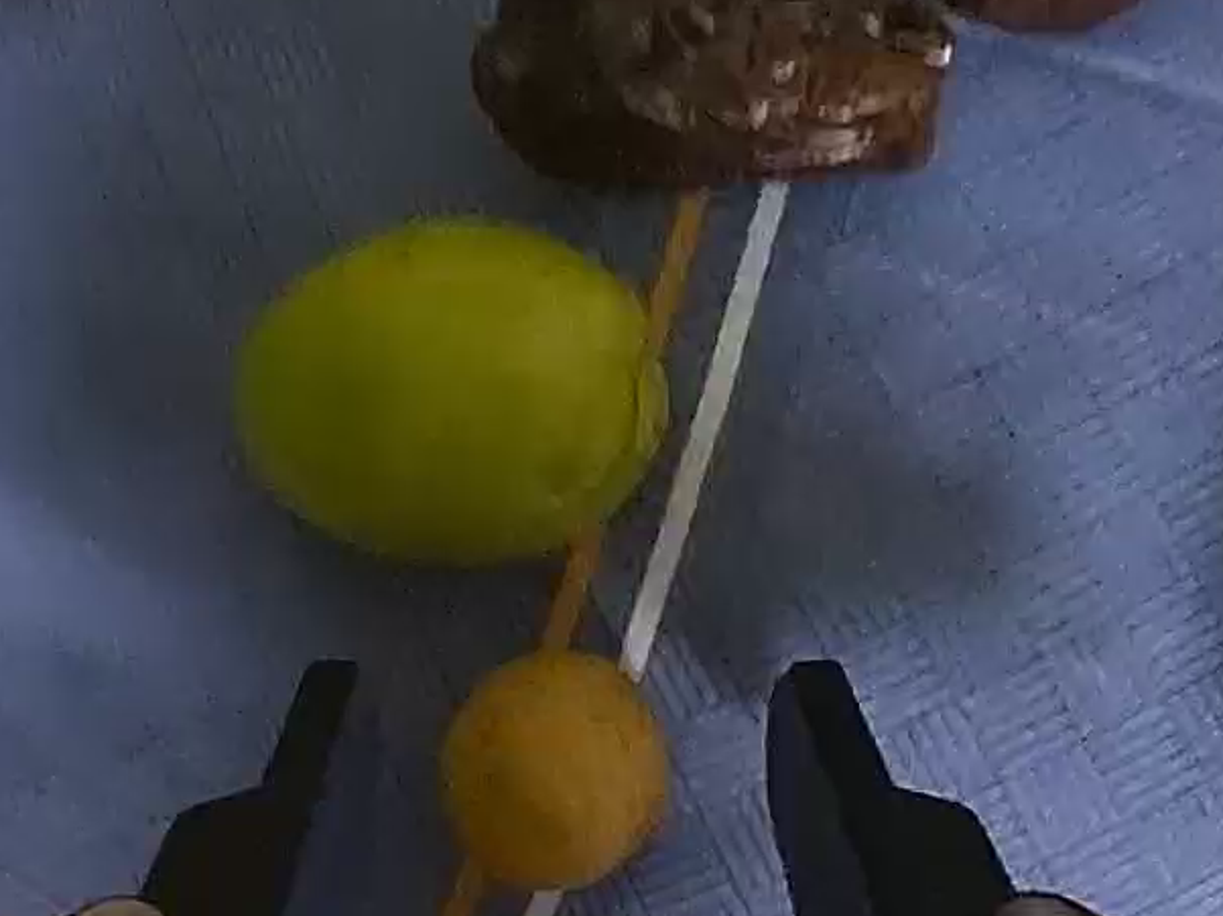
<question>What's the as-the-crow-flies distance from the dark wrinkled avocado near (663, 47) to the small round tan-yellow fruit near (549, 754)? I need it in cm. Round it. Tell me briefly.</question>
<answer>roughly 8 centimetres</answer>
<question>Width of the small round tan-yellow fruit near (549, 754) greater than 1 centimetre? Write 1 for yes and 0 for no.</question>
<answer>1</answer>
